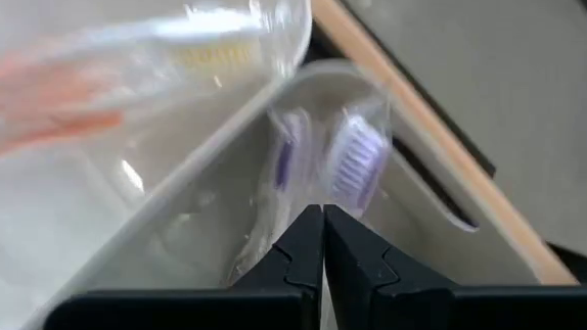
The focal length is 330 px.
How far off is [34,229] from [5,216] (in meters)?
0.014

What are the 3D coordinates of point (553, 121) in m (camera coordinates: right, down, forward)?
(0.859, -0.145, 1.073)

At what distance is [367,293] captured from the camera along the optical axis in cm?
6.2

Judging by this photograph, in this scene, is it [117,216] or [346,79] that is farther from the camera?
[117,216]

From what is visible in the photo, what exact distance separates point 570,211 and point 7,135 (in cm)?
142.3

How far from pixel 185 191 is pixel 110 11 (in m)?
0.096

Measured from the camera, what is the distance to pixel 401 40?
0.934 m

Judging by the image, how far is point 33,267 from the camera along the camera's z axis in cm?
16.5

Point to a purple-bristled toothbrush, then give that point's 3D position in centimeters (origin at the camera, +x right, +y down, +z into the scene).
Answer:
(356, 162), at (2.5, -0.1, 13.2)

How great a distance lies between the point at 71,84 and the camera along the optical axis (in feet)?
0.475

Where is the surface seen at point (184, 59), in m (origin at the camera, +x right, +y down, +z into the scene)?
(-0.050, -0.048, 0.152)

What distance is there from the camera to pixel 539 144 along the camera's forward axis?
106.5cm

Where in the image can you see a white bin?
(421,188)

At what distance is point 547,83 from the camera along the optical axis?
1056mm

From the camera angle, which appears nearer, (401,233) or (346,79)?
(346,79)

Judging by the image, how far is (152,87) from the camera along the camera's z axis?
0.151 metres

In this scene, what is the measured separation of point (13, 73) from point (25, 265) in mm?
93

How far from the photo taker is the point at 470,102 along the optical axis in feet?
3.280

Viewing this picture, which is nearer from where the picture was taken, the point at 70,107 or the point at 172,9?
the point at 70,107
